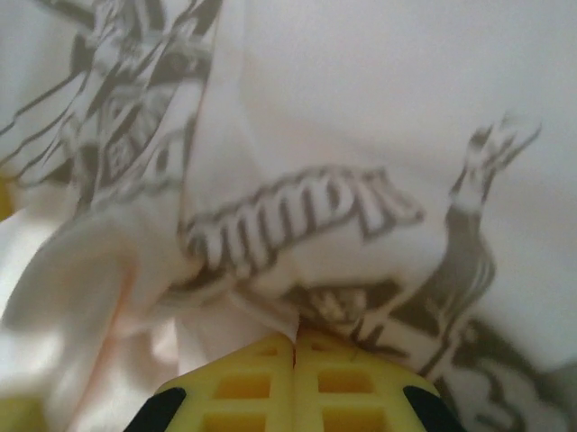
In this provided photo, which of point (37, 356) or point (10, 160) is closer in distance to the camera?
point (37, 356)

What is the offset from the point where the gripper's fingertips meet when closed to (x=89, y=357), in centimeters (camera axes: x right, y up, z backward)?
(-5.6, -0.3, -0.2)

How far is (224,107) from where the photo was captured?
0.080m

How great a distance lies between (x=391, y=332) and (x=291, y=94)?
5.6 centimetres

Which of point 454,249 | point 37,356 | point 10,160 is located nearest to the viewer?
point 454,249

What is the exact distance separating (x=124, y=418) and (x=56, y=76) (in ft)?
0.363

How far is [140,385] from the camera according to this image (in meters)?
0.100

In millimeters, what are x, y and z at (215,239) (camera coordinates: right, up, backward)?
(-16, -5, -76)

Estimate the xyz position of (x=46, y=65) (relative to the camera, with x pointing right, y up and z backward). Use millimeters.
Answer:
(-82, 51, -118)

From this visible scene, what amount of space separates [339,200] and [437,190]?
0.068 feet

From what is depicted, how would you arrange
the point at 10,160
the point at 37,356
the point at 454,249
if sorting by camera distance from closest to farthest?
the point at 454,249 → the point at 37,356 → the point at 10,160

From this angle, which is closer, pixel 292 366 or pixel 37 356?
pixel 292 366

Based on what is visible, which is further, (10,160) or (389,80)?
(10,160)

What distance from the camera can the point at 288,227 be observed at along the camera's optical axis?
2.92 inches

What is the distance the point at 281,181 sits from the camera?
0.245 feet

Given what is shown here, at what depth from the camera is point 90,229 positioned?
0.081m

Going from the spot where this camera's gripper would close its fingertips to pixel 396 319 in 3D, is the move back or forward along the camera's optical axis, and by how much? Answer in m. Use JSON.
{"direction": "back", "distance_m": 0.021}

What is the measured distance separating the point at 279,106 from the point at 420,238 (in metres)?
0.041

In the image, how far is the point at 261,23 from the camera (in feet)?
0.254

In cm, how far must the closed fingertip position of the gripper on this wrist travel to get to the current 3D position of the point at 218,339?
2.1

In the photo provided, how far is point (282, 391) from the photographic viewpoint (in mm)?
63

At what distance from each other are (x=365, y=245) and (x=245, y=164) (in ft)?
0.101

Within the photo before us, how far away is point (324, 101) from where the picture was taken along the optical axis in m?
0.077

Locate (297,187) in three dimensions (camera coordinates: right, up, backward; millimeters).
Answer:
(2, 6, -74)

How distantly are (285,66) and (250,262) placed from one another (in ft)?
0.144

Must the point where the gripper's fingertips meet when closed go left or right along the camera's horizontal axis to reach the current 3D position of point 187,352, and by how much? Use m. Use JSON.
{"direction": "left", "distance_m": 0.029}

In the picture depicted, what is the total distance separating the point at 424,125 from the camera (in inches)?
2.92
